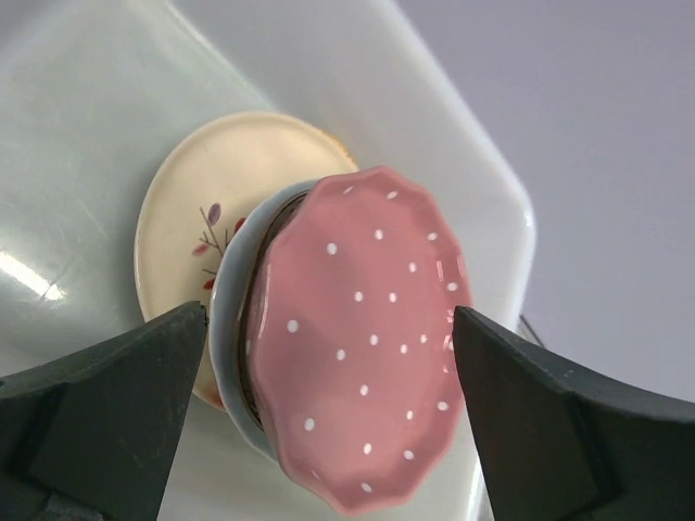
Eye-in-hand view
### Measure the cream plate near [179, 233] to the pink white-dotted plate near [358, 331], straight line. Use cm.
around 12.1 centimetres

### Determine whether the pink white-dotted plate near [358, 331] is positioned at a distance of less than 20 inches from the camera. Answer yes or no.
yes

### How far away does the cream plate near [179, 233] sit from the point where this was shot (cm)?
around 25.1 centimetres

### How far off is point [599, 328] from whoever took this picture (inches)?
around 21.8 inches

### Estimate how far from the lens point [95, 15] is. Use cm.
around 26.4 centimetres

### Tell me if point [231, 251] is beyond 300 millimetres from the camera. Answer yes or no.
no

